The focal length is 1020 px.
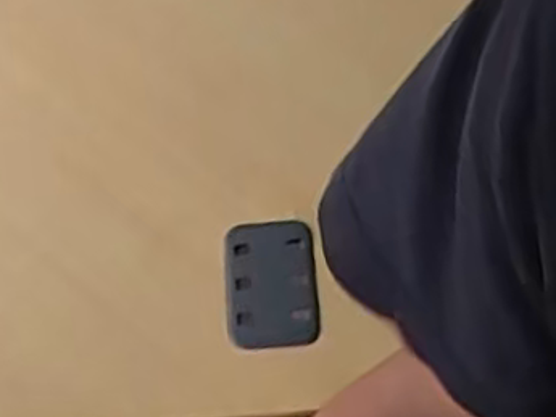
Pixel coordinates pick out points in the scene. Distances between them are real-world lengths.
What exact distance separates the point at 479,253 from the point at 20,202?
610mm

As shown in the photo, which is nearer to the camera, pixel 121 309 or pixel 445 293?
pixel 445 293

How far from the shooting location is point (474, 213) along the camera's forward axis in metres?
0.304

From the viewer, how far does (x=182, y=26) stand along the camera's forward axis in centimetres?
105.7

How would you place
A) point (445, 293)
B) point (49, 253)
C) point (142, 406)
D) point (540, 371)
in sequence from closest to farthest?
1. point (540, 371)
2. point (445, 293)
3. point (142, 406)
4. point (49, 253)

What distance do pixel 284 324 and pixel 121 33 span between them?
1.352 ft

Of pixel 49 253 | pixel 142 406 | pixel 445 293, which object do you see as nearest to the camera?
pixel 445 293

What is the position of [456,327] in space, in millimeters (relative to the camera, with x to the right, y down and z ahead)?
(64, 43, 365)

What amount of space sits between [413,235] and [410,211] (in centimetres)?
1.0

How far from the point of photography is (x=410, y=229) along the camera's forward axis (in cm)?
35.5

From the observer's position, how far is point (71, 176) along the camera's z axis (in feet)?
2.874

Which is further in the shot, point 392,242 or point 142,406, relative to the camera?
point 142,406

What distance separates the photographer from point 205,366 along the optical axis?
0.761m

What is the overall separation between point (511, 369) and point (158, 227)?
1.780 feet

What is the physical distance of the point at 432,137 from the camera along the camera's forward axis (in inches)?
12.38

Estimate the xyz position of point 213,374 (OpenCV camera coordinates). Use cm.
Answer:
(-4.8, 12.4, 75.4)

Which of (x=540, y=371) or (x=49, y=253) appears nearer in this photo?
(x=540, y=371)

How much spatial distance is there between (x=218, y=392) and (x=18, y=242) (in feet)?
0.714

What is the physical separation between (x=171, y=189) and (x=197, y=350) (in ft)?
0.592

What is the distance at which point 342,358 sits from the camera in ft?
2.458

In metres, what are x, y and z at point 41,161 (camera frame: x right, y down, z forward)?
(-0.207, -0.040, 0.893)

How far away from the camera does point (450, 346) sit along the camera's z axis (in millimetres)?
375

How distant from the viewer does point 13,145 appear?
914 mm
